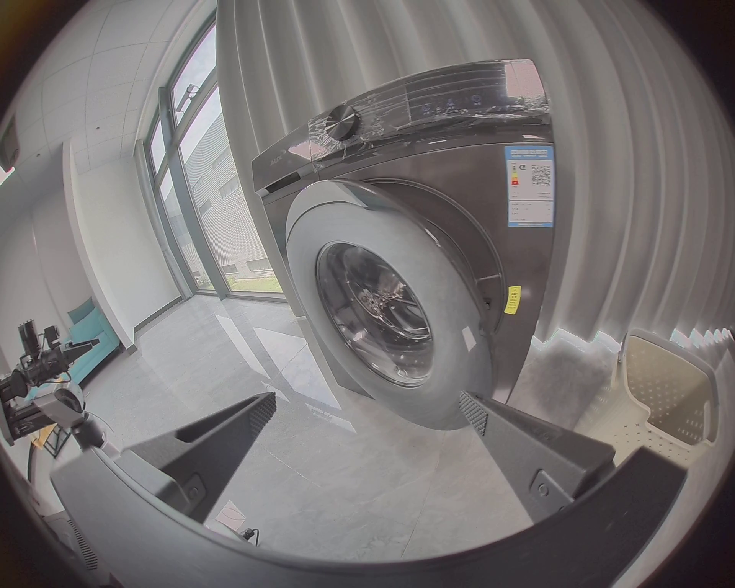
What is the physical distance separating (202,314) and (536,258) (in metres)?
2.743

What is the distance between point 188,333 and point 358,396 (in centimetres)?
193.2

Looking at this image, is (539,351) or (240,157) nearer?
(539,351)

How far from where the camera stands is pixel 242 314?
1.638 metres

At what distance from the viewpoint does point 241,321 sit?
1.522m

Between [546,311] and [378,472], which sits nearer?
[378,472]

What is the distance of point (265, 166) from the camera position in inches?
14.64

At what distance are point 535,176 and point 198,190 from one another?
103.70 inches

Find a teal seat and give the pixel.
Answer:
[92, 329]

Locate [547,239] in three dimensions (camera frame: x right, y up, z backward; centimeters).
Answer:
(25.4, 7.7, -21.5)

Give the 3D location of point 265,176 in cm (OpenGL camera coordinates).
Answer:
(-23.4, 26.9, -38.3)

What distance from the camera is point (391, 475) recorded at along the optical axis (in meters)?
0.447

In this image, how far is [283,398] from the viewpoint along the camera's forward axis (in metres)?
0.770

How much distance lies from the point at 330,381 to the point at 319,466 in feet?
1.186

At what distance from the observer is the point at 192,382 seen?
3.055 ft

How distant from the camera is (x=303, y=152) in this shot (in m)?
0.313

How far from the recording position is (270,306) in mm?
1663

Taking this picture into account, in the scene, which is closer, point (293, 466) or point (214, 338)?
point (293, 466)
